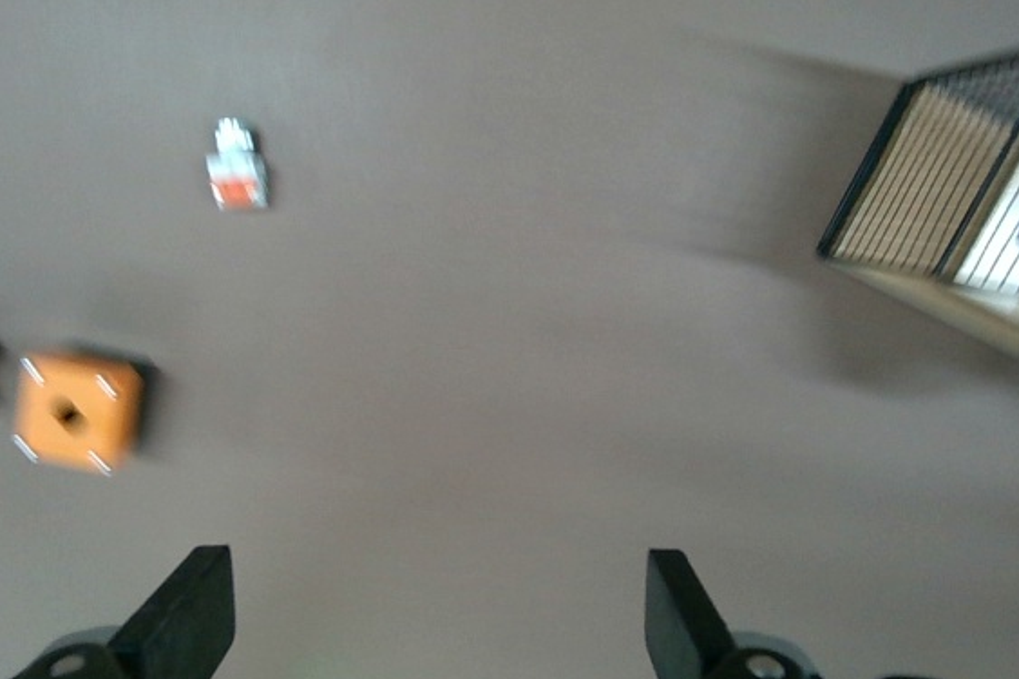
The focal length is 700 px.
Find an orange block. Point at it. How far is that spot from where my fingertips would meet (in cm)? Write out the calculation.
Where the fingertips would meet: at (439, 588), depth ≈ 16.4 cm
Orange block: at (76, 415), depth ≈ 55.8 cm
Forward = object depth - fingertip depth = 55.8 - 16.4 = 39.4 cm
Right of the fingertips ≈ -31.6 cm
Down from the fingertips ≈ 1.2 cm
Distance = √(forward² + right² + down²) = √(39.4² + (-31.6)² + 1.2²) = 50.5 cm
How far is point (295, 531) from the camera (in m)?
0.64
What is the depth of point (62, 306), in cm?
59.4
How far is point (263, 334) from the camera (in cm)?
60.1
